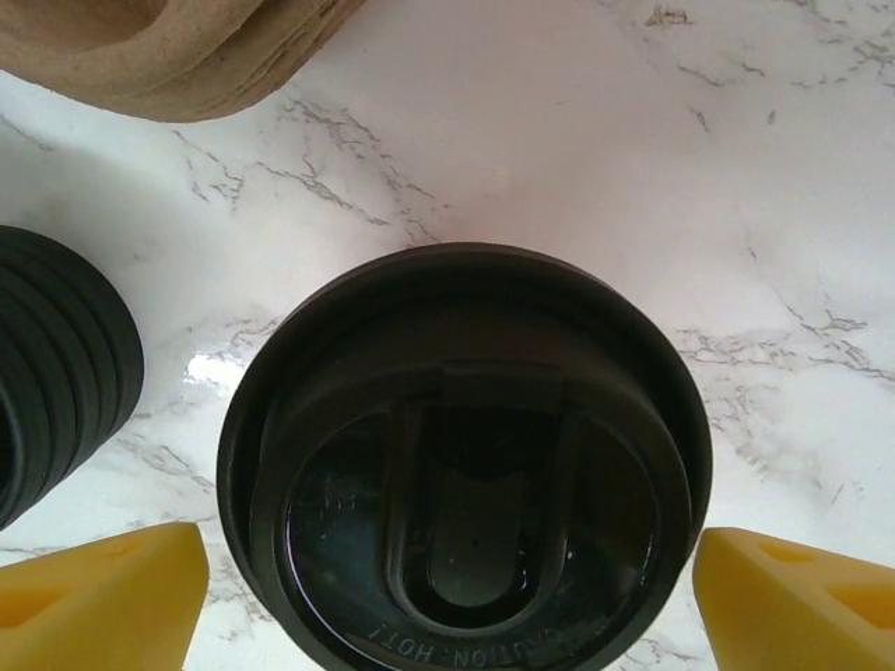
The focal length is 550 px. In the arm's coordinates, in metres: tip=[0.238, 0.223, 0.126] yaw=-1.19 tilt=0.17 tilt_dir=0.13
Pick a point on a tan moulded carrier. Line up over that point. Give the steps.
Tan moulded carrier: pixel (150, 59)
Where the gripper would land: (450, 552)
Offset right in the image: about -0.054 m
Offset up in the image: about 0.083 m
Image right, in the arm's axes = (cos(yaw), sin(yaw)) = (cos(-1.19), sin(-1.19)) = (0.372, -0.928)
Image up, in the arm's axes = (-sin(yaw), cos(yaw)) = (0.928, 0.372)
Move = offset right * image right + offset up * image up = -0.054 * (0.372, -0.928) + 0.083 * (0.928, 0.372) = (0.057, 0.081) m
New position = tip + move = (0.238, 0.223) + (0.057, 0.081) = (0.295, 0.304) m
Distance to move = sqrt(0.057^2 + 0.081^2) = 0.099 m
Already lined up (within 0.02 m)? 0.099 >= 0.02, so no
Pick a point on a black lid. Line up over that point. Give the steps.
Black lid: pixel (464, 475)
Where the gripper would land: (450, 552)
Offset right in the image: about 0.001 m
Offset up in the image: about 0.019 m
Image right, in the arm's axes = (cos(yaw), sin(yaw)) = (cos(-1.19), sin(-1.19)) = (0.372, -0.928)
Image up, in the arm's axes = (-sin(yaw), cos(yaw)) = (0.928, 0.372)
Move = offset right * image right + offset up * image up = 0.001 * (0.372, -0.928) + 0.019 * (0.928, 0.372) = (0.018, 0.006) m
New position = tip + move = (0.238, 0.223) + (0.018, 0.006) = (0.256, 0.229) m
Distance to move = sqrt(0.018^2 + 0.006^2) = 0.019 m
Already lined up (within 0.02 m)? 0.019 < 0.02, so yes
